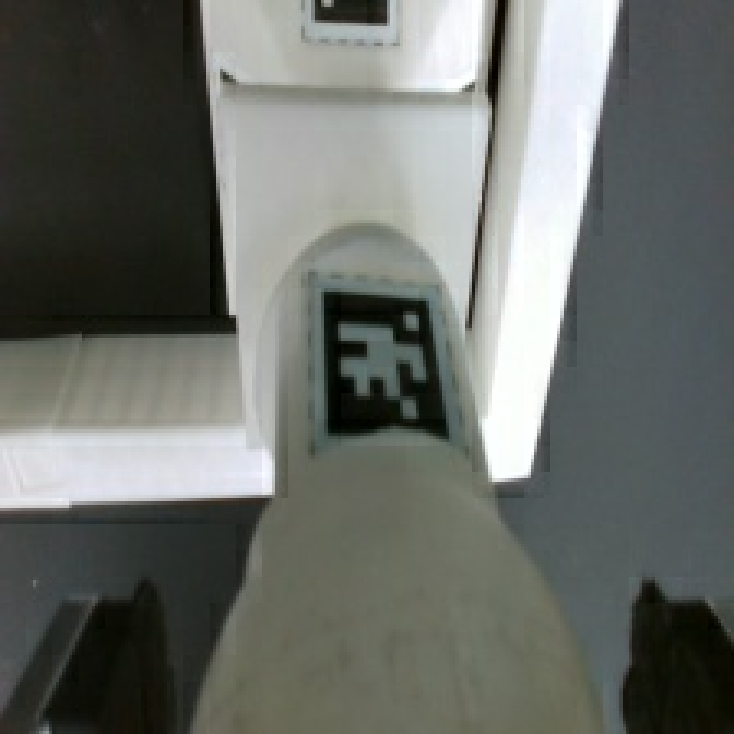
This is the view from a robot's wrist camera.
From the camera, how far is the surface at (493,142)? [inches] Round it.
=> 7 in, roughly.
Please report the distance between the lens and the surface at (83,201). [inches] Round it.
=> Roughly 7 in.
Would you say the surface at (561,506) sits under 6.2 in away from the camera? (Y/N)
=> N
